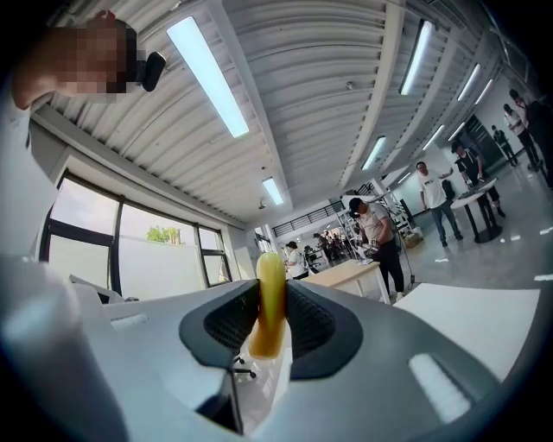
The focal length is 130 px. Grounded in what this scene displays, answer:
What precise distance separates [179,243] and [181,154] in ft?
5.00

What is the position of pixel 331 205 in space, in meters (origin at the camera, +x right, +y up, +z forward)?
(2.052, 0.462, 4.593)

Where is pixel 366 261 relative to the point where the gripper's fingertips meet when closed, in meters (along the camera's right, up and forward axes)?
(1.060, -0.453, 1.186)

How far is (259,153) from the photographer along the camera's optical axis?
1.80m

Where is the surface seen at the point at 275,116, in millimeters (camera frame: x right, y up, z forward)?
(-6, 1204, 1337)

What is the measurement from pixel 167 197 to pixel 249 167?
1.37m

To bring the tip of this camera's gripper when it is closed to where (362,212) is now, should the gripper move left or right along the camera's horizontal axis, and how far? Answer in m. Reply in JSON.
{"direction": "right", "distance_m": 1.115}

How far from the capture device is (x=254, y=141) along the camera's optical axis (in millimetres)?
1576

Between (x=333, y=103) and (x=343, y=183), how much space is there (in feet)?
8.39

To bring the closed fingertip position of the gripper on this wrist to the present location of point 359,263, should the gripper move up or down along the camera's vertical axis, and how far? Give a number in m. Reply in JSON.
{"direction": "down", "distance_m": 0.510}

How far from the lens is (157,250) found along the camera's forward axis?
156.3 centimetres

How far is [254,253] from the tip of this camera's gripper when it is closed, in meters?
3.26

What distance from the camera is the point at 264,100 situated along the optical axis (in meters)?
1.11

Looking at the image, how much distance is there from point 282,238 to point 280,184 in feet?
8.18

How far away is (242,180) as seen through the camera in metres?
2.24

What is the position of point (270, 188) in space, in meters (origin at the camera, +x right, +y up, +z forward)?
(-0.098, 0.494, 2.195)

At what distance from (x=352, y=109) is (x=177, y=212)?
3.27 meters

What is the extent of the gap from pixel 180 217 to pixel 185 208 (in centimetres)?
27.6

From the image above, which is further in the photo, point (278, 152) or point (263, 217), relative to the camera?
point (263, 217)

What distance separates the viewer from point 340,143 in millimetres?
2103

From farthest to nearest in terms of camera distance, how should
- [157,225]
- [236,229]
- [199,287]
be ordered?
1. [236,229]
2. [199,287]
3. [157,225]

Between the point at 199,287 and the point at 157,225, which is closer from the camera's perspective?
the point at 157,225

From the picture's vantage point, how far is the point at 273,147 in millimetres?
1578

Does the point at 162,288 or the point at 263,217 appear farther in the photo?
the point at 263,217

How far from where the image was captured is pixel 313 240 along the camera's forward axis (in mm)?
4831

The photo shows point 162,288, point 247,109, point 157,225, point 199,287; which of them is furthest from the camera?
point 199,287

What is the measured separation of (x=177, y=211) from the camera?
1928mm
